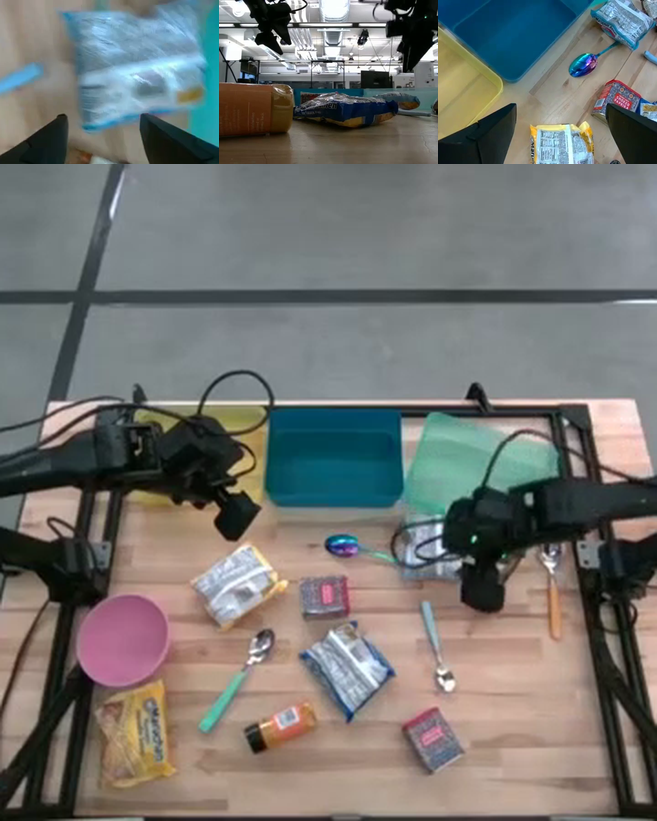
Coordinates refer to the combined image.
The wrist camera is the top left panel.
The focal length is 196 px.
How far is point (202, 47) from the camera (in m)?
0.214
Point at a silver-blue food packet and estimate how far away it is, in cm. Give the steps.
Location: (139, 87)
Opposite edges: (76, 72), (202, 50)
Apparent size = √((202 - 76)² + (72 - 50)²) = 128 px
Actual size ≈ 11.7 cm
Distance = focal length × actual size / apparent size = 196 × 11.7 / 128 = 17.9 cm
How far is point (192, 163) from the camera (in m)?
0.068
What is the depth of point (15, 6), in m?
0.204
